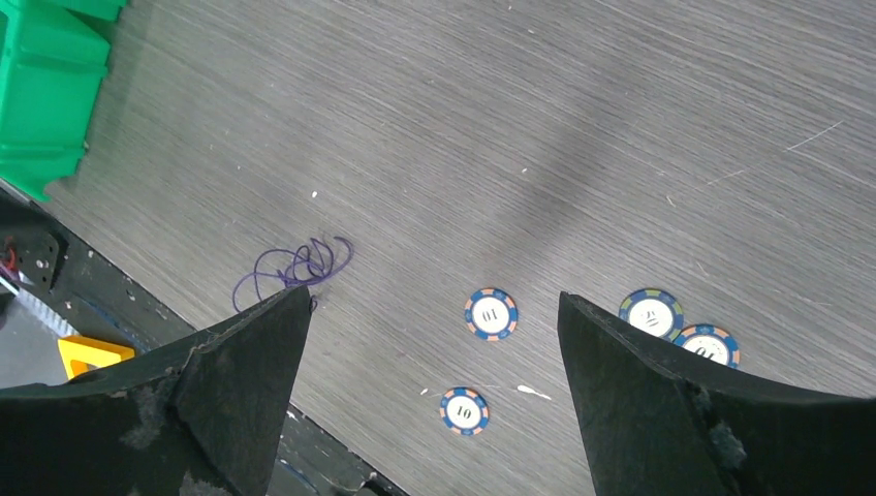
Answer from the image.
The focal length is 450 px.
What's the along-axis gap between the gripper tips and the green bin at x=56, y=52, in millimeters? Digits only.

287

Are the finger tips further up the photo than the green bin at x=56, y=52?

no

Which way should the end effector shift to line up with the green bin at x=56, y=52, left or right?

left

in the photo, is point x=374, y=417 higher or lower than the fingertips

lower

